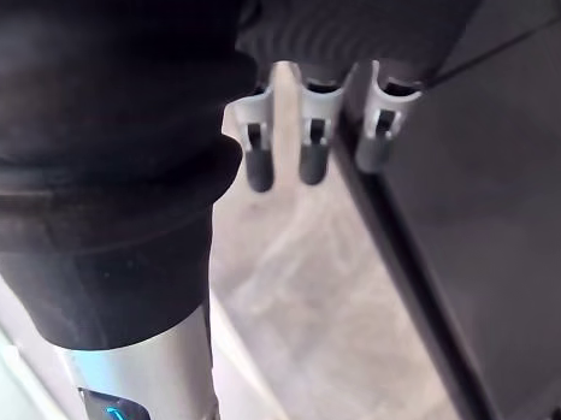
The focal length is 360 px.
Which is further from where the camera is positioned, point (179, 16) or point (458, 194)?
point (458, 194)

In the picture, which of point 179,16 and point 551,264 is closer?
point 179,16

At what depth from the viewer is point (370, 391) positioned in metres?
0.320

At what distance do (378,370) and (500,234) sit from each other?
0.192m

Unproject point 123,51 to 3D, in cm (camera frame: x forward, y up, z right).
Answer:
(4.6, 1.9, -1.9)

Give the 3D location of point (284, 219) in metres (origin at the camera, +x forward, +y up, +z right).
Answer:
(0.305, -0.009, 0.004)

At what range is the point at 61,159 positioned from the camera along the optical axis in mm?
50

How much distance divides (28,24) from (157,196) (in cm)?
2.6

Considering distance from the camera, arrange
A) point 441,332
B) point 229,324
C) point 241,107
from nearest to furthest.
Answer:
point 241,107 < point 229,324 < point 441,332

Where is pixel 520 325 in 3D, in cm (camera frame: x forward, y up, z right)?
(37.2, -12.4, 25.8)

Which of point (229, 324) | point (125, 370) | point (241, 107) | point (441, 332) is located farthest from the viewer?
point (441, 332)

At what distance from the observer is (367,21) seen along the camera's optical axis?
3.12 inches

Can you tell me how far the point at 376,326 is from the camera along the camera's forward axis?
0.323 meters

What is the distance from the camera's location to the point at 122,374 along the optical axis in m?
0.071

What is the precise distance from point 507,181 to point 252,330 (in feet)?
1.001

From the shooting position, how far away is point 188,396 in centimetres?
8.1

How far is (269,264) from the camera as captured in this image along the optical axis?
0.299m

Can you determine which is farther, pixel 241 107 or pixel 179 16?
pixel 241 107

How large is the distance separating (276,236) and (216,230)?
49mm

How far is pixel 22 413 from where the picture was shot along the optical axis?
24.53 inches

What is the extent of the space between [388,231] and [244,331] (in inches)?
6.12

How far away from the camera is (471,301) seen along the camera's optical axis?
0.355m

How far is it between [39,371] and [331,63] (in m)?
0.760
